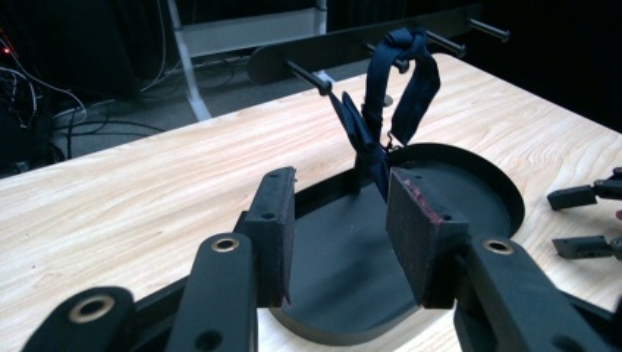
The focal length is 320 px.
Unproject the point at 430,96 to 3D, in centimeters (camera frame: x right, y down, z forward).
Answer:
(8.9, -6.0, 23.7)

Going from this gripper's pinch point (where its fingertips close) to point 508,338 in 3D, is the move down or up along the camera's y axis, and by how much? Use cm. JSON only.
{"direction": "down", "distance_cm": 1.8}

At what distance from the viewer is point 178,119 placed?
1580mm

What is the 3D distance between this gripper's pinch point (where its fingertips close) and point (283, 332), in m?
0.19

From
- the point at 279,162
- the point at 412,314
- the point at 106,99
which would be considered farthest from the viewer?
the point at 106,99

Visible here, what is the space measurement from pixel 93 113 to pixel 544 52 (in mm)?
1884

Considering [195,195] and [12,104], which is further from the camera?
[12,104]

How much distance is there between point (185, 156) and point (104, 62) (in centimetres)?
125.8

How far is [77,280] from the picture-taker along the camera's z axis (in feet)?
0.95

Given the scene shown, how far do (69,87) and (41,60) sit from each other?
0.511 feet

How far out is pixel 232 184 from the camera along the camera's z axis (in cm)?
38.3

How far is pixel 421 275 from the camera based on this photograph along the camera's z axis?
0.258ft

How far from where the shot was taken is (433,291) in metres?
0.08

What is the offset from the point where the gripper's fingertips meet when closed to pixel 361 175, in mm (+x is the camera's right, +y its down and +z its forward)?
(46, -9, 243)

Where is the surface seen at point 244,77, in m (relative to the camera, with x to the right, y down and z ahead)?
(-0.399, -0.592, 1.891)

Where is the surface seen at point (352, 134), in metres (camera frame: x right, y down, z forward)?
(0.027, -0.027, 0.207)

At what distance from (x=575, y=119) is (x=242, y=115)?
0.52 meters

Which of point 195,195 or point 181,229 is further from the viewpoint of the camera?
point 195,195

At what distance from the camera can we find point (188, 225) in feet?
1.11

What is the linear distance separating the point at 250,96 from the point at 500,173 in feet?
5.12

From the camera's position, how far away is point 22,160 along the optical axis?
1227 millimetres

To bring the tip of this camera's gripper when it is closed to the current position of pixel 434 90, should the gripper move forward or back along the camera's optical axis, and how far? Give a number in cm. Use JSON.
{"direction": "forward", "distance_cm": 12.2}

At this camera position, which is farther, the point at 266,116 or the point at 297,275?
the point at 266,116

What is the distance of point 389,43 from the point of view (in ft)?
0.69

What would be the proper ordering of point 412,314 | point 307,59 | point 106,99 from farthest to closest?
point 106,99
point 412,314
point 307,59

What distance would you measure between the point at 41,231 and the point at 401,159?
1.337ft

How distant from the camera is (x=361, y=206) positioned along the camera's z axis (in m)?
0.36
